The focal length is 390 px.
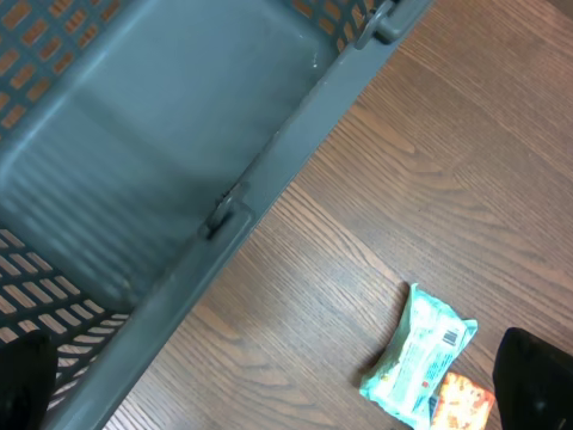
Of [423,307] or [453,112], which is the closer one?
[423,307]

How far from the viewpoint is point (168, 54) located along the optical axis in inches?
16.03

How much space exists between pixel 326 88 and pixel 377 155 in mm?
281

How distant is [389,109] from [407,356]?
0.874 ft

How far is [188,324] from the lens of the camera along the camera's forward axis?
0.399 metres

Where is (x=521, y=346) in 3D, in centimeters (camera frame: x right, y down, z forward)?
(5.3, 3.0, 9.0)

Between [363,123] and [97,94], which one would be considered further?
[363,123]

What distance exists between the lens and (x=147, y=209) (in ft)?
1.265

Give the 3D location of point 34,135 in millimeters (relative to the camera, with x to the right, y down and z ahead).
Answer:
(-260, -82, 382)

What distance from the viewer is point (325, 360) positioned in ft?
1.333

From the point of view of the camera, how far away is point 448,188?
442 mm

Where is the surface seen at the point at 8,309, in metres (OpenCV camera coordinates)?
(-0.200, 0.068, 0.265)

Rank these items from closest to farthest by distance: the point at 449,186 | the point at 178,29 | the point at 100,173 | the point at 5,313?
the point at 5,313 < the point at 100,173 < the point at 178,29 < the point at 449,186

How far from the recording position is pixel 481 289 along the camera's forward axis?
430 mm

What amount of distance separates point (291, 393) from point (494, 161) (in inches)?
13.36

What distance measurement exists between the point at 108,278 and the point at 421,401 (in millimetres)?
328

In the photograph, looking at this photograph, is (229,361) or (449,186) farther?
(449,186)

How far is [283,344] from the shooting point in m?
0.405

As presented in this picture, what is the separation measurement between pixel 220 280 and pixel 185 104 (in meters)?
0.189

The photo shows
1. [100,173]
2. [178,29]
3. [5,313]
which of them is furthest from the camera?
[178,29]

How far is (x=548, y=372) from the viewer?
0.263ft

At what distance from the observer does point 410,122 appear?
44.9 cm

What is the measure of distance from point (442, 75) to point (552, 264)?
0.244 meters
